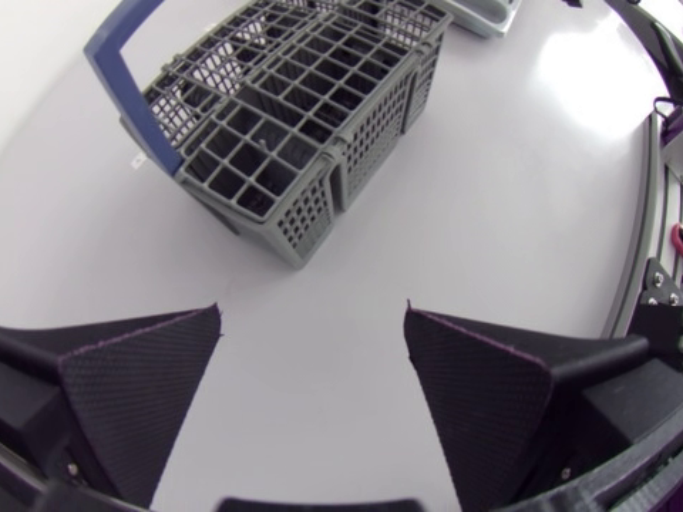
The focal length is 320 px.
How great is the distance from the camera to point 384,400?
0.238 m

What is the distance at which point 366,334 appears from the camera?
0.250m

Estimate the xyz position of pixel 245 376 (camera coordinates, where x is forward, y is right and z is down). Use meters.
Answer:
(0.244, -0.077, 0.100)

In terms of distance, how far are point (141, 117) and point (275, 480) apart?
0.277 meters

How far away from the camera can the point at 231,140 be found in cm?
16.8

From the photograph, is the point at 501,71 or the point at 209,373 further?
the point at 501,71

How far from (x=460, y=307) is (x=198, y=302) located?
0.728 ft

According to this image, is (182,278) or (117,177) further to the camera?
(117,177)

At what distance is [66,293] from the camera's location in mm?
263

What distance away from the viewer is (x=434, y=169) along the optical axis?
11.11 inches

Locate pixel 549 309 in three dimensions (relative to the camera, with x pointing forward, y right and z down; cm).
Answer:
(24.8, 19.1, 5.2)

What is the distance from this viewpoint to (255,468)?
0.735 ft

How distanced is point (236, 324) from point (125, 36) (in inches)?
8.81

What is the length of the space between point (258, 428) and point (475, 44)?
1.597ft

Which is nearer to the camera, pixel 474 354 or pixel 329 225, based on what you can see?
pixel 474 354

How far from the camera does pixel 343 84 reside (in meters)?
0.165

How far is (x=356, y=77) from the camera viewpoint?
0.171 metres

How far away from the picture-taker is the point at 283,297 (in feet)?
0.850

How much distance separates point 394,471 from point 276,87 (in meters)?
0.298

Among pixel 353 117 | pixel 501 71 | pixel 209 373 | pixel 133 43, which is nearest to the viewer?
pixel 353 117

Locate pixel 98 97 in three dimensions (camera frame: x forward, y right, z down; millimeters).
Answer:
(331, -355, -228)

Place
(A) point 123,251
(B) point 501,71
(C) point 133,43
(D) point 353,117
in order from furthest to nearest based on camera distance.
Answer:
(C) point 133,43 > (B) point 501,71 > (A) point 123,251 > (D) point 353,117

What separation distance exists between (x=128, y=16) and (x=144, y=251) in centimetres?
24.3
